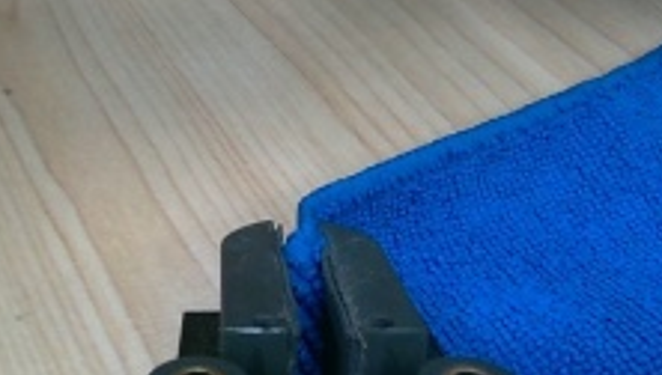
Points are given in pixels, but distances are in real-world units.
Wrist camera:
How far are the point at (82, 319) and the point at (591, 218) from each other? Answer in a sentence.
A string stretched from the point at (82, 319) to the point at (591, 218) would measure 4.2 inches.

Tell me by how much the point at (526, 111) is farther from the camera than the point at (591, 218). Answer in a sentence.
Along the optical axis, the point at (526, 111) is offset behind the point at (591, 218) by 1.1 inches.

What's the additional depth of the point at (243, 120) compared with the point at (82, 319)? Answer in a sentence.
The additional distance from the camera to the point at (243, 120), beyond the point at (82, 319), is 1.3 inches.

